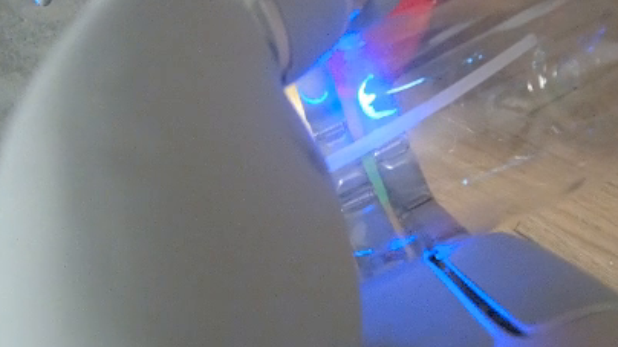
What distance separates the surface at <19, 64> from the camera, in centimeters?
77.0 centimeters, roughly.
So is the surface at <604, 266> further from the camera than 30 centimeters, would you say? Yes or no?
No
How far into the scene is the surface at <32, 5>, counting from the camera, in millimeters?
Around 746 millimeters.
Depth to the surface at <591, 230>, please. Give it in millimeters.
The camera is 209 millimeters from the surface at <591, 230>.
